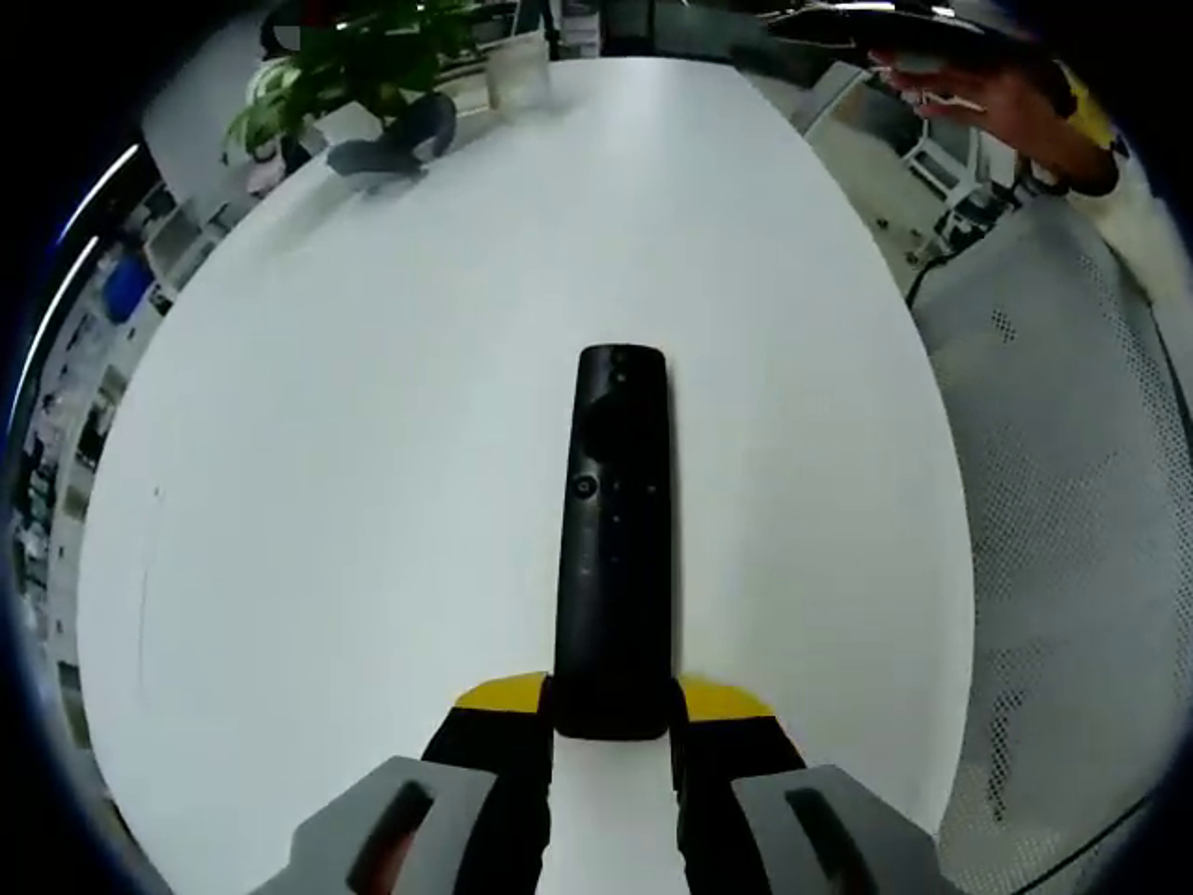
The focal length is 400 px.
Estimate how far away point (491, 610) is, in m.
0.139
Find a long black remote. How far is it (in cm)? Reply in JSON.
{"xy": [610, 681], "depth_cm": 10.6}
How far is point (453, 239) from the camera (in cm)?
23.0
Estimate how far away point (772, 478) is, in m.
0.155
